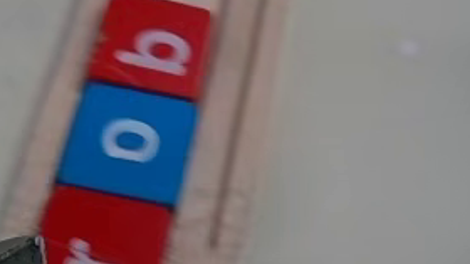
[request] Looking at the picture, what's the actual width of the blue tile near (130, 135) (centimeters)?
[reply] 3.1 cm
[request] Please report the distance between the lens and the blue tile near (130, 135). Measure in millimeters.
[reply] 171 mm
